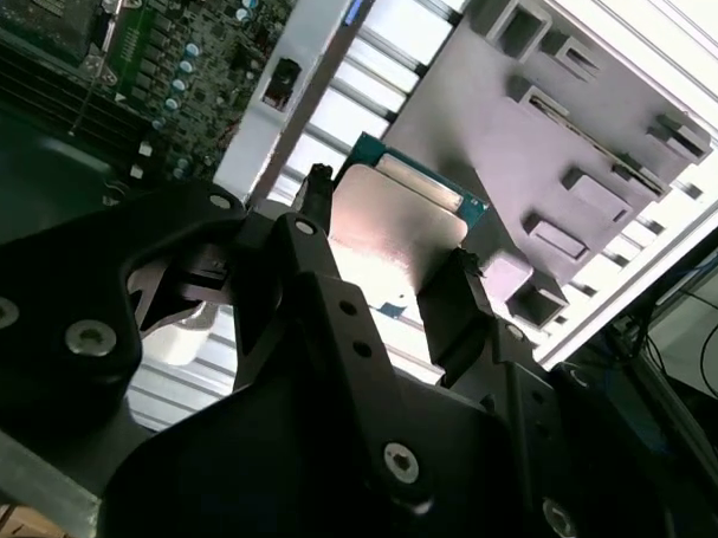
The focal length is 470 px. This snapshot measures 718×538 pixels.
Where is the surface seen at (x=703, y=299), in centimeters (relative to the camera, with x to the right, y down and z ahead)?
(97.0, 8.7, 132.6)

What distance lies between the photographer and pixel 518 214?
15.60 inches

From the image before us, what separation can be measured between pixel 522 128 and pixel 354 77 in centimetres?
13.3

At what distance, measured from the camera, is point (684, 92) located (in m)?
0.35

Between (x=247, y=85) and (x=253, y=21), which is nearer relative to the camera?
(x=253, y=21)

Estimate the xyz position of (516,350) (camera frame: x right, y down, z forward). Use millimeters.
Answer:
(37, 19, 112)

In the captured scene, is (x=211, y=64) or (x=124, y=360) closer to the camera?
(x=124, y=360)

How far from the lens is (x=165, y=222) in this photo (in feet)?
0.30

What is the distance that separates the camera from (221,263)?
0.338 feet

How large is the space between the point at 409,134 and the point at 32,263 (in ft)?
1.05

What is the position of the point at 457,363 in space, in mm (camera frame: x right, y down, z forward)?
(26, 25, 126)

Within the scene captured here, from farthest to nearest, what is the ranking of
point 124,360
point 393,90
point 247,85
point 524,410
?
point 393,90 > point 247,85 > point 524,410 > point 124,360

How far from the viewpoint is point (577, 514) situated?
0.07 meters

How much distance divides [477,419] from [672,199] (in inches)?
15.87

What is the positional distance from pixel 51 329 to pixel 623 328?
169.0cm

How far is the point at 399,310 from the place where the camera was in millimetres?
161

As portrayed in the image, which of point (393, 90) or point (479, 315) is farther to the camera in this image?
point (393, 90)

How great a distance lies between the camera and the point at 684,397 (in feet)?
5.29

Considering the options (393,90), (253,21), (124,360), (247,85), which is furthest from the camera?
(393,90)

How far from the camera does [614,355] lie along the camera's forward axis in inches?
47.54

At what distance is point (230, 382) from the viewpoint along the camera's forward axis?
50.9cm

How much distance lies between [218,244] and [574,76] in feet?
1.07

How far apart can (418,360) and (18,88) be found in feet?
1.36
